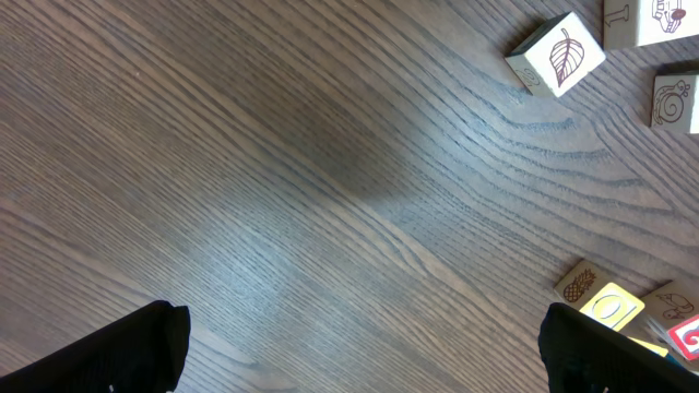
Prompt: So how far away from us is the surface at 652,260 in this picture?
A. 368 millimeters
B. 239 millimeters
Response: B.

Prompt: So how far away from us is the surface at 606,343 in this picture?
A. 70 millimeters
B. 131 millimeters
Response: A.

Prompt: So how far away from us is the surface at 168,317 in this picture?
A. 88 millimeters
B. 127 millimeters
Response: A.

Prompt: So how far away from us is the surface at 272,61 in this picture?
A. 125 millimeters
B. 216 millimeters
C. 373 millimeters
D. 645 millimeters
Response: B.

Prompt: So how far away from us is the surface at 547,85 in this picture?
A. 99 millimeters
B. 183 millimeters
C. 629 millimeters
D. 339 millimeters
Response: B.

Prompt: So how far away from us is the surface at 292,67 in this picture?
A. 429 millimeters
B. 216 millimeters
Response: B.

